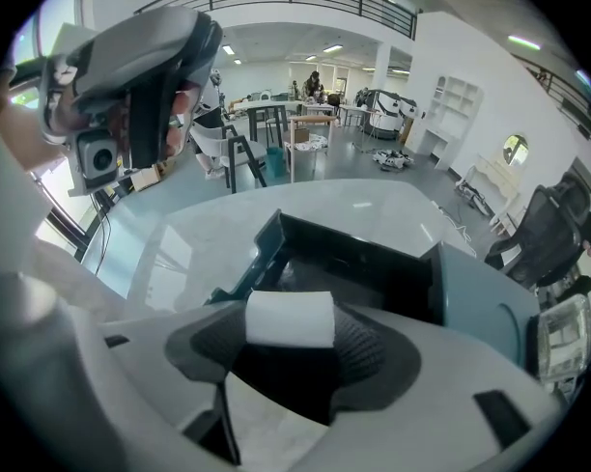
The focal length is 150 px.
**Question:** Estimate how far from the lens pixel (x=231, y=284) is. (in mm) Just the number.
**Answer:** 171

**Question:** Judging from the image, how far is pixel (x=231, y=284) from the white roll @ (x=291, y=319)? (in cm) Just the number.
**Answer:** 12

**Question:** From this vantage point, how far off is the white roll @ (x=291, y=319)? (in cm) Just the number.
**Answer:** 8

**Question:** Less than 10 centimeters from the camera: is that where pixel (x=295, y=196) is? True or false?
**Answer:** false

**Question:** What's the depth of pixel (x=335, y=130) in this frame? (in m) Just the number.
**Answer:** 2.83

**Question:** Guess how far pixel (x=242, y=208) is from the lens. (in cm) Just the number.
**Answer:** 25

